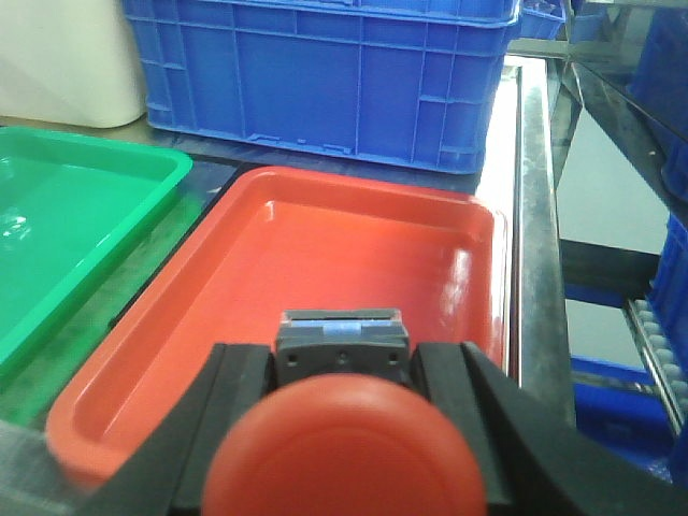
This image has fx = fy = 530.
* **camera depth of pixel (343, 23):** 21 inches
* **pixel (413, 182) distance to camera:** 23 inches
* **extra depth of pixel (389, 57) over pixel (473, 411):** 17 inches
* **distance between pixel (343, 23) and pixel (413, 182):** 7 inches
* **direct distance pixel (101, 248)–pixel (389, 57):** 13 inches
